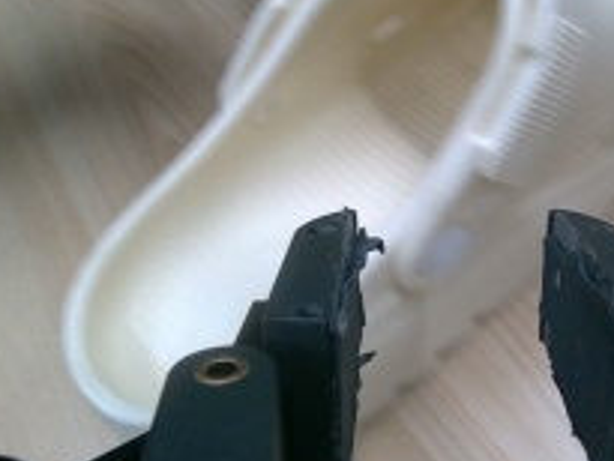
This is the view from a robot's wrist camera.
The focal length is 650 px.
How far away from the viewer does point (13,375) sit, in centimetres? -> 24.7 cm
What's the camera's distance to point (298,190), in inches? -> 8.1 in
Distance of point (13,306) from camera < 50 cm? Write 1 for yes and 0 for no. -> 1
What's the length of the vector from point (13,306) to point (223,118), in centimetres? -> 12.7 cm
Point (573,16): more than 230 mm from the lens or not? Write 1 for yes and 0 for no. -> 0
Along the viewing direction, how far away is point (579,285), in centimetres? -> 8.6 cm
